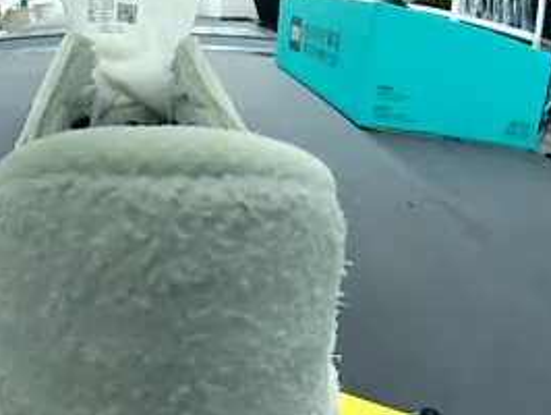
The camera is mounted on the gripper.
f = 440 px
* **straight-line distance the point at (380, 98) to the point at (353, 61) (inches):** 2.2
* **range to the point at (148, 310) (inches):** 2.0
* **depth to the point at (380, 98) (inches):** 18.5
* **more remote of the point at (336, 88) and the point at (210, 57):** point at (210, 57)
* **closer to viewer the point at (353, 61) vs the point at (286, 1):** point at (353, 61)
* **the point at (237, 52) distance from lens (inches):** 34.2
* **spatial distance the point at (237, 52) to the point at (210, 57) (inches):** 3.6
